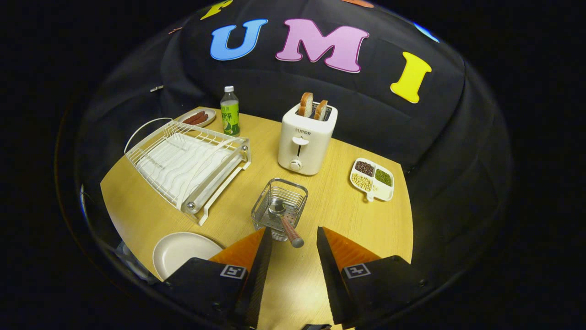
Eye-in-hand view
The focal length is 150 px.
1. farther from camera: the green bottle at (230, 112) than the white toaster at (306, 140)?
Yes.
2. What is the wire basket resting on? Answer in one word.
Table
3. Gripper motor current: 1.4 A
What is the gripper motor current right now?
It is 1.4 A.
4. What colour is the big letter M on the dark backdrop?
The letter M is pink.
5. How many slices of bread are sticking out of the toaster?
There are two slices of bread.
